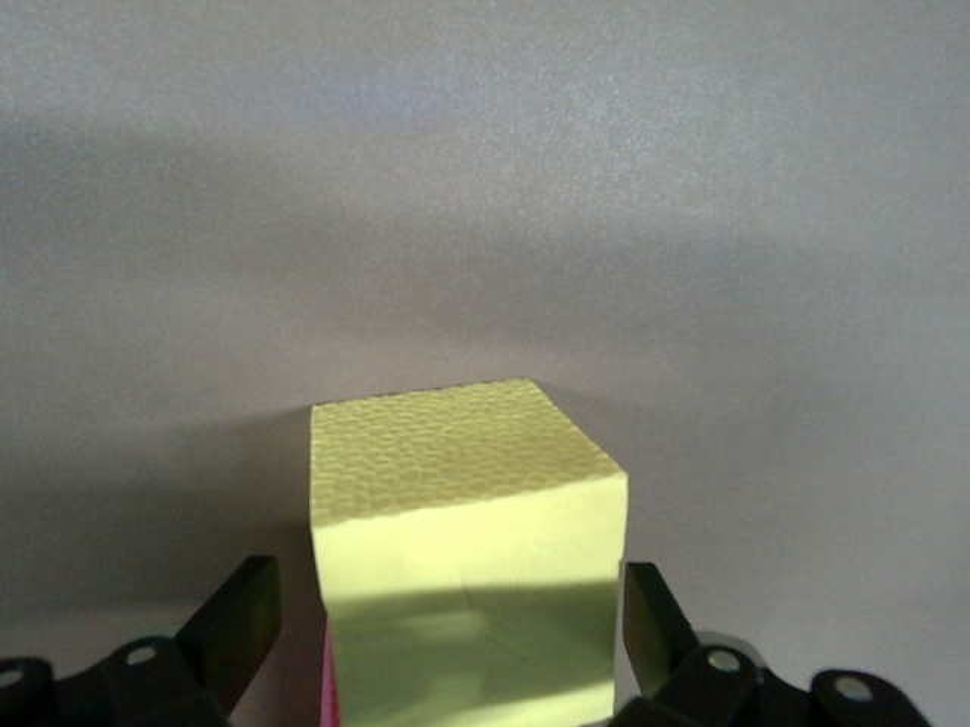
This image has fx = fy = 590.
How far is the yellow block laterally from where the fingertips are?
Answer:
0.7 cm to the right.
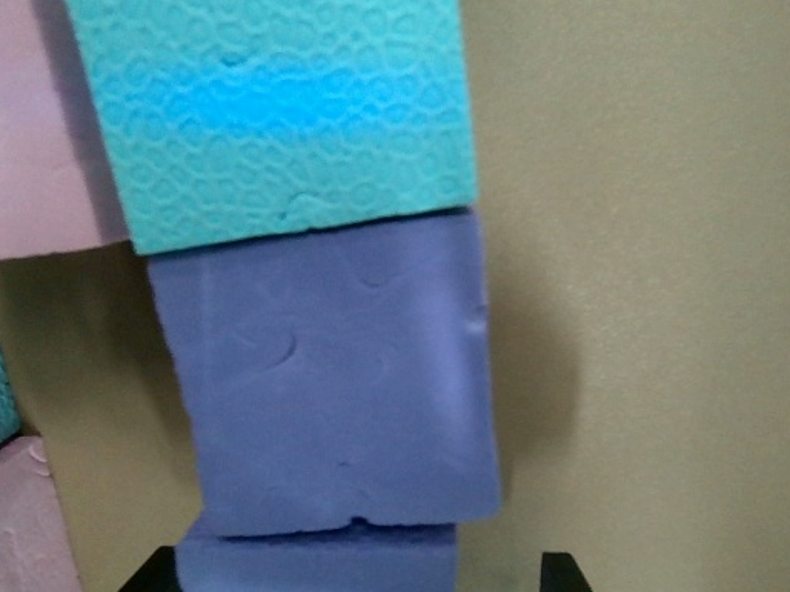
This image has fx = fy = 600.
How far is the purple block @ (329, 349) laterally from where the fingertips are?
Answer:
0.3 cm to the left.
